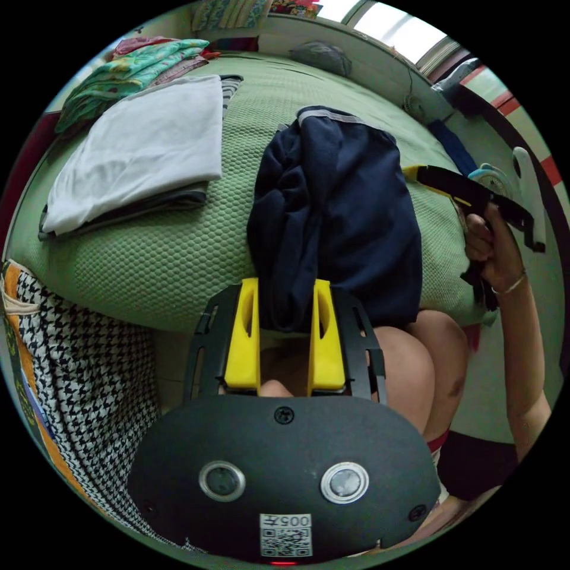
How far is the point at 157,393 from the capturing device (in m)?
0.45

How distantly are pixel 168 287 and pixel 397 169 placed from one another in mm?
364

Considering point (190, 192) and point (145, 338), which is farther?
point (145, 338)

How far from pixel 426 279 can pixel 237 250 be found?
294 millimetres

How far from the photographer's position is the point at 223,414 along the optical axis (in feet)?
0.15

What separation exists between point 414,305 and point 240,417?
0.821 feet

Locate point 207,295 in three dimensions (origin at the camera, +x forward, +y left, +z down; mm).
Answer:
(161, 83, 7)

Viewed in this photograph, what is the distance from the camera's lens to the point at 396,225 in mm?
190

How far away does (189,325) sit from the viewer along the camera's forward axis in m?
0.17

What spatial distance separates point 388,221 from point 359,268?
0.08 m

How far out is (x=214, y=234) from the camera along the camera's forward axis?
0.511 feet

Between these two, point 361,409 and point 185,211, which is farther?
point 185,211

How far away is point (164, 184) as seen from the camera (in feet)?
0.39

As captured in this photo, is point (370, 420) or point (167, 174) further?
point (167, 174)

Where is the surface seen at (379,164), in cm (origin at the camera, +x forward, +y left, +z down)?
(18.0, -13.3, -18.1)

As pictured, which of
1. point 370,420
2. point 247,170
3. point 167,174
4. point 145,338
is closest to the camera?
point 370,420

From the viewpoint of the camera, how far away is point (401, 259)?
0.616 ft

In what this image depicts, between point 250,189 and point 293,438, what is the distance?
0.21 m

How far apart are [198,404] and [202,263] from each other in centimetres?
13.6

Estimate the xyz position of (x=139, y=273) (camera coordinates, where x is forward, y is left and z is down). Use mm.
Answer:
(135, 159, -17)

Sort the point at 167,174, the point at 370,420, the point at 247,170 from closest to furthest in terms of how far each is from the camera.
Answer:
the point at 370,420
the point at 167,174
the point at 247,170

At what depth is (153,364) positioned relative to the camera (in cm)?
45.6

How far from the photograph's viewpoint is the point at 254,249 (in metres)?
0.16
